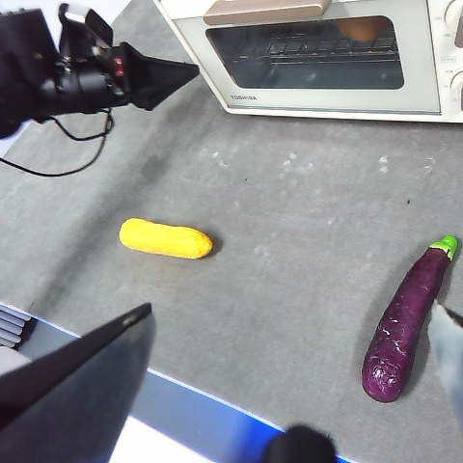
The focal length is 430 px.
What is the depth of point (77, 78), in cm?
49.0
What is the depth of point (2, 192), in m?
0.76
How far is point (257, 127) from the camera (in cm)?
61.7
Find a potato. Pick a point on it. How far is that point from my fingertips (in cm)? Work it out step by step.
Where the fingertips would meet: pixel (292, 314), depth ≈ 13.4 cm
Potato: pixel (363, 29), depth ≈ 41.7 cm
Forward = object depth - fingertip depth = 41.7 - 13.4 = 28.3 cm
Right of the fingertips ≈ 6.7 cm
Down from the fingertips ≈ -21.8 cm
Distance = sqrt(forward^2 + right^2 + down^2) = sqrt(28.3^2 + 6.7^2 + (-21.8)^2) = 36.3 cm
